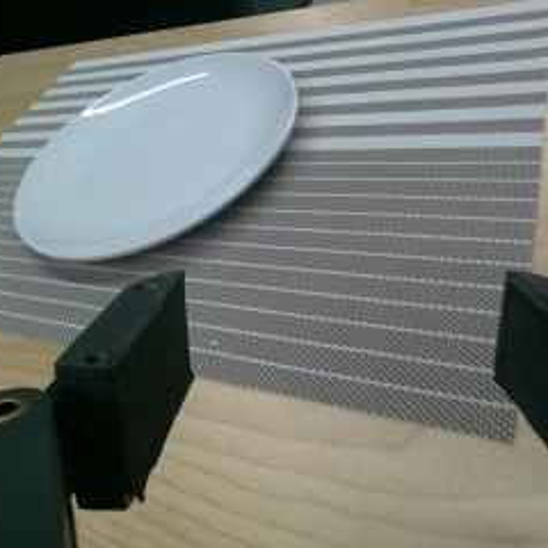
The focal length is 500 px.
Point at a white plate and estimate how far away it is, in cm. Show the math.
Pixel: (163, 151)
Opposite edges: (16, 227), (293, 88)
Apparent size = √((293 − 16)² + (227 − 88)²) = 310 px
Actual size ≈ 19.6 cm
Depth = focal length × actual size / apparent size = 500 × 19.6 / 310 = 31.6 cm
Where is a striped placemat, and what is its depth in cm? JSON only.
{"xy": [345, 268], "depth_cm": 23.4}
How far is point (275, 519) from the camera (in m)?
0.174
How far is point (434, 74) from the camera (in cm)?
31.0
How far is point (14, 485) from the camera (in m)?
0.053
